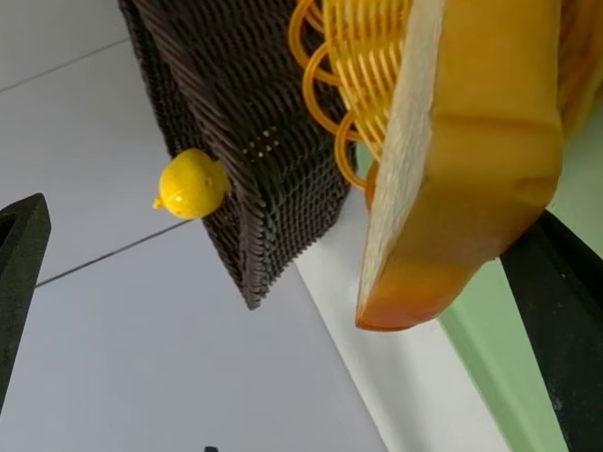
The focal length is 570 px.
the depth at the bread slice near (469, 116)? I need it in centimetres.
8.9 centimetres
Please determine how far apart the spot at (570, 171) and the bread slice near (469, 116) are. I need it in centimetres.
13.8 centimetres
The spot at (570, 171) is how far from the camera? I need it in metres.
0.210 metres
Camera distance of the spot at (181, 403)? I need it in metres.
0.724 metres
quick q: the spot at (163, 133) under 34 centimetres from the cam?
No
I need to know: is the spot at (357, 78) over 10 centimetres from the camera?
Yes
